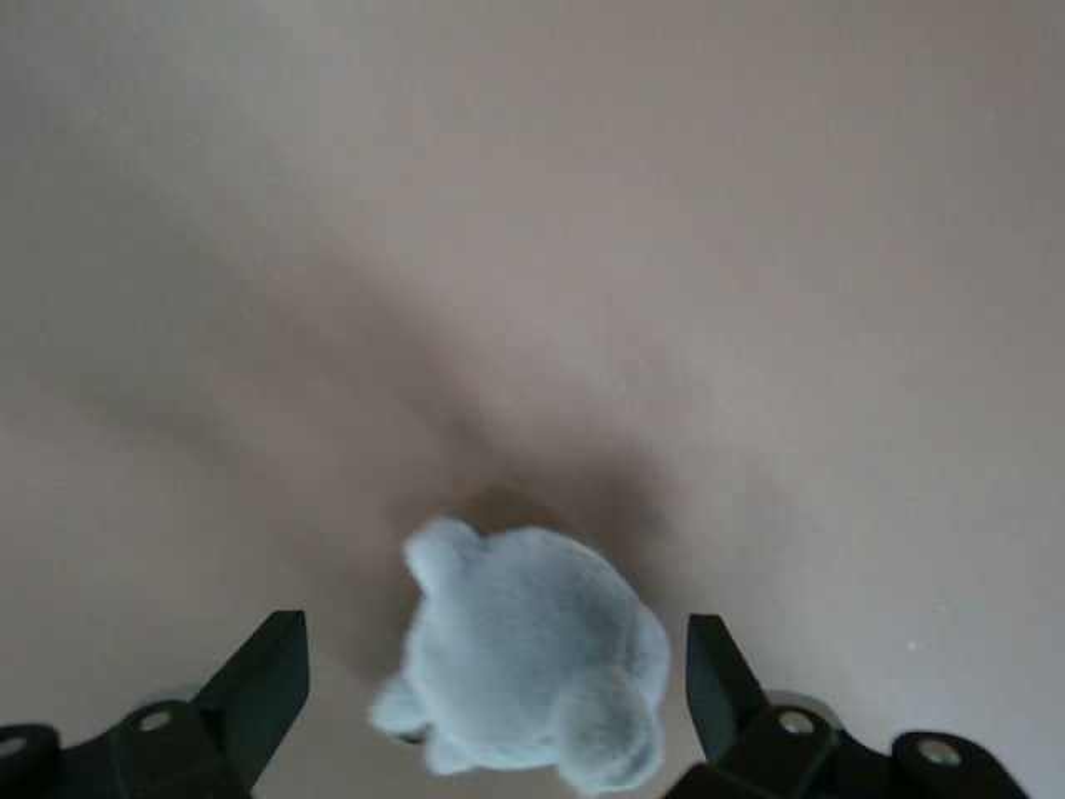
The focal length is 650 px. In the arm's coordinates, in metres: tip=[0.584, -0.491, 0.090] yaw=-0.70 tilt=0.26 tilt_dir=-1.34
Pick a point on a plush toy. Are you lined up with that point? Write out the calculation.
Plush toy: pixel (538, 658)
Going straight down, the gripper lands at: (476, 569)
Offset right in the image ≈ 0.014 m
Offset up in the image ≈ -0.018 m
Image right, in the arm's axes = (cos(yaw), sin(yaw)) = (cos(-0.70), sin(-0.70)) = (0.765, -0.644)
Image up, in the arm's axes = (-sin(yaw), cos(yaw)) = (0.644, 0.765)
Move = offset right × image right + offset up × image up = 0.014 × (0.765, -0.644) + (-0.018) × (0.644, 0.765) = (-0.001, -0.023) m
New position = tip + move = (0.584, -0.491) + (-0.001, -0.023) = (0.583, -0.514) m
Length of the move = √((-0.001)² + (-0.023)²) = 0.023 m
Lined up (within 0.02 m)? 0.023 ≥ 0.02, so no
